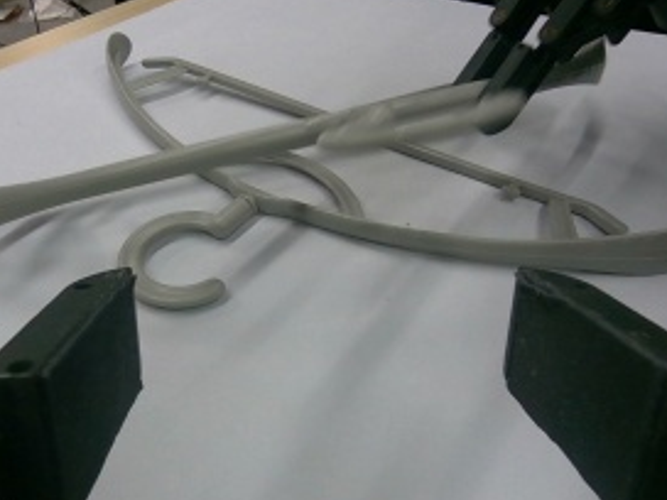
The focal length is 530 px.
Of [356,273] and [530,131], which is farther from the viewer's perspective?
[530,131]

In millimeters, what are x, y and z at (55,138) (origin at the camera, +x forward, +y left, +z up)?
(342, 188, 75)

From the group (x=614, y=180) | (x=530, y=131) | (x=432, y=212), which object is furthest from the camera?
(x=530, y=131)

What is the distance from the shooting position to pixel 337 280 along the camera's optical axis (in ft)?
0.859

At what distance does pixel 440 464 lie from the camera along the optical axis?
19.7cm

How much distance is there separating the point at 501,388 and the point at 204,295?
0.439 feet

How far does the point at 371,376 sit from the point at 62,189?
0.175 m

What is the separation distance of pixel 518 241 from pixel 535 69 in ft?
0.261

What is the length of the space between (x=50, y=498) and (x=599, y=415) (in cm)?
7.7

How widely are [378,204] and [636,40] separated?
0.342m

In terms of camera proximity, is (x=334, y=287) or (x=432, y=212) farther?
(x=432, y=212)

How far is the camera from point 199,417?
20.2 cm

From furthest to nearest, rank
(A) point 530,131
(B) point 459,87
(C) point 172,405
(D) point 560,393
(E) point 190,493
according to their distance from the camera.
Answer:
(A) point 530,131 > (B) point 459,87 > (C) point 172,405 > (E) point 190,493 > (D) point 560,393

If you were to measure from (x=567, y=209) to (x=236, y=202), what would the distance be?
0.591 feet

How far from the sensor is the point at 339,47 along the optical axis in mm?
461

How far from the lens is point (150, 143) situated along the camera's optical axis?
13.49 inches

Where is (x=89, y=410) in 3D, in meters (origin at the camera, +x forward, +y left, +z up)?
(0.074, 0.036, -0.024)

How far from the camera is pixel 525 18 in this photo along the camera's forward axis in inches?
10.82

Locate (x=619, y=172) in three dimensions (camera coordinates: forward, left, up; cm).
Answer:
(34.3, -17.3, 4.7)

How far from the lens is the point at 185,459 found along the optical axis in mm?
189

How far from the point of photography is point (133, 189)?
1.001ft

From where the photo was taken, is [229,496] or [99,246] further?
[99,246]

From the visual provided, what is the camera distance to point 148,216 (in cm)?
28.9
